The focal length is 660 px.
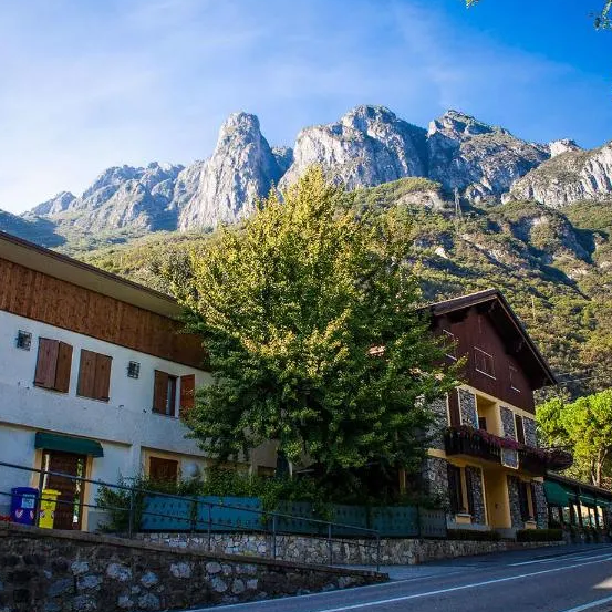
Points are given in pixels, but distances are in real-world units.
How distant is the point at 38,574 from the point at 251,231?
45.5 feet

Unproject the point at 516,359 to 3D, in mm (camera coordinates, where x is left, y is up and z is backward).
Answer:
(-10977, -2776, -34823)

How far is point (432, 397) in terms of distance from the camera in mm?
19781

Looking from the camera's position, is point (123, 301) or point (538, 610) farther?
point (123, 301)

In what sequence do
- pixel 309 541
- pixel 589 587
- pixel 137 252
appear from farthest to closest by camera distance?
1. pixel 137 252
2. pixel 309 541
3. pixel 589 587

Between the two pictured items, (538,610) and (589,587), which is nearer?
(538,610)

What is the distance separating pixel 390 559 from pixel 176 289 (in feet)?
34.4

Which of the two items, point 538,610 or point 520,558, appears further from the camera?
point 520,558

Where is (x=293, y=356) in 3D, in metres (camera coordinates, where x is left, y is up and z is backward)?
(0.33, -1.39, -18.14)

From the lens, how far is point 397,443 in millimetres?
19160

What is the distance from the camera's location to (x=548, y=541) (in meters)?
30.1

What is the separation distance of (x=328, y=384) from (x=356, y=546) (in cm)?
434

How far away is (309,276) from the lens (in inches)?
765

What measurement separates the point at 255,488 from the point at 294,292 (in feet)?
18.6

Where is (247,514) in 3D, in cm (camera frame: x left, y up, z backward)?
(155, -550, -1748)

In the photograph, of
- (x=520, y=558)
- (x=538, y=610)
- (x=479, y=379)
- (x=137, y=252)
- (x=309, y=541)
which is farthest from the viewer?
(x=137, y=252)

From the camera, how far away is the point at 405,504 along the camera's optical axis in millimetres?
21224

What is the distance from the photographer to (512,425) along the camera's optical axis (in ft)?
105

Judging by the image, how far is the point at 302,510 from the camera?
17.9 m

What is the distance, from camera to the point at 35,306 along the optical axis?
62.9ft

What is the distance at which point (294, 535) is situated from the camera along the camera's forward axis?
1707cm

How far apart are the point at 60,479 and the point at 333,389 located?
847cm

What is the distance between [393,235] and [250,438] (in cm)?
821
